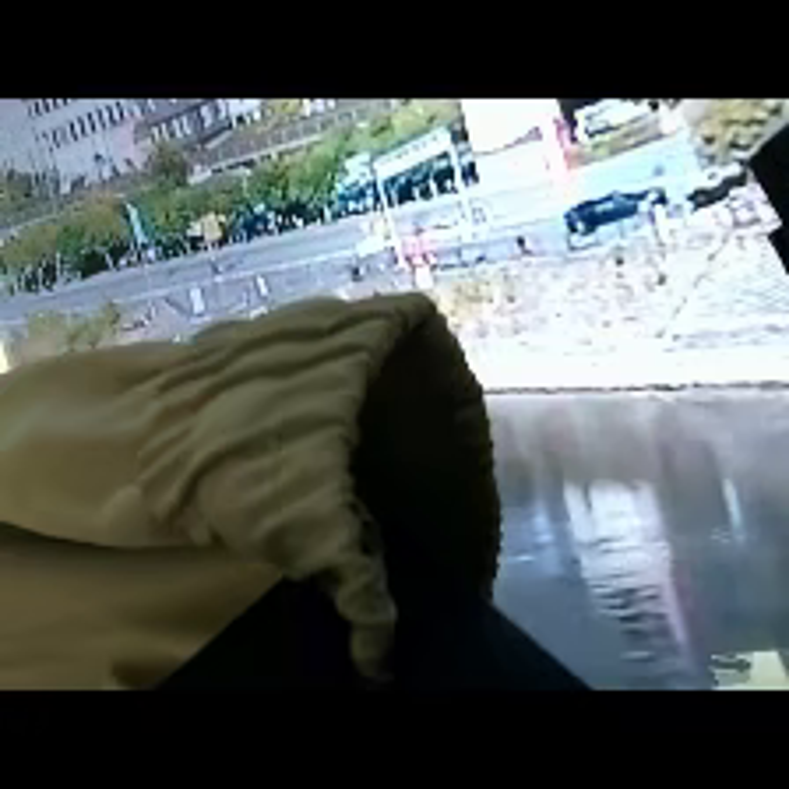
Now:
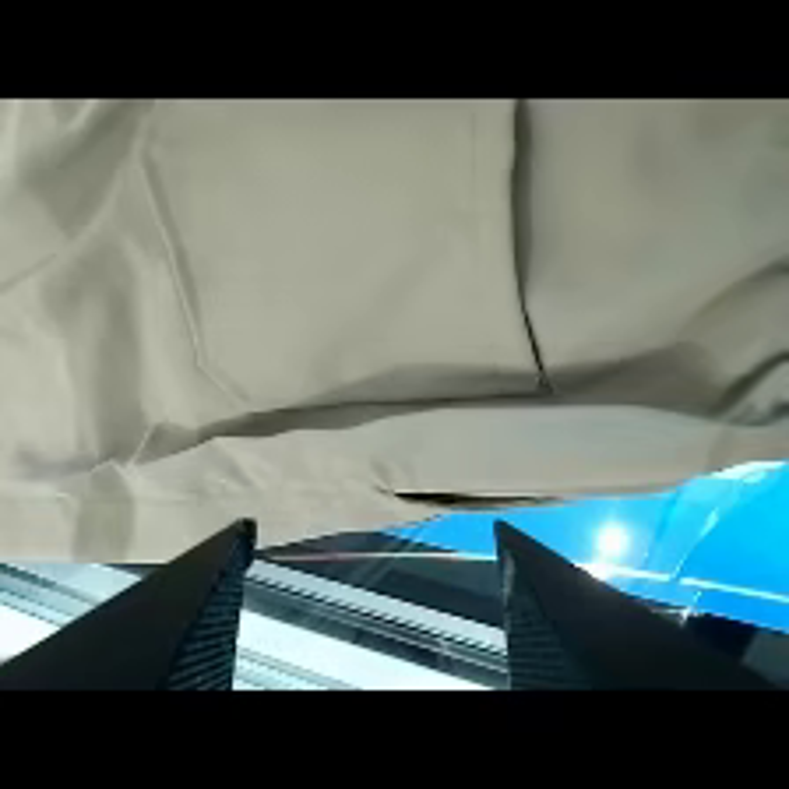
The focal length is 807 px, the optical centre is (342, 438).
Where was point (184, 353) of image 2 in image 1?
out of view
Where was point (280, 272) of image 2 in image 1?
out of view
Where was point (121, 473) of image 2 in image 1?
out of view
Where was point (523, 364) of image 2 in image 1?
out of view
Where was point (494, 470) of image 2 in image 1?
out of view
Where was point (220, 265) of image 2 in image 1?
out of view
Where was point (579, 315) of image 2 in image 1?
out of view
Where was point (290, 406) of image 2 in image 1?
out of view
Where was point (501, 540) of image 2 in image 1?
on the gripper
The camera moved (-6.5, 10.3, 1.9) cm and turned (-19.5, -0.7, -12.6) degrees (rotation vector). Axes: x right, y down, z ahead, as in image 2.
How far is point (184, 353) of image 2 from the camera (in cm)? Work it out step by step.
Match in image 1: out of view, so can't triangulate
Depth ≈ 34.4 cm
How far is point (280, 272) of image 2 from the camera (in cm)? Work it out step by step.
Match in image 1: out of view, so can't triangulate
Depth ≈ 30.8 cm
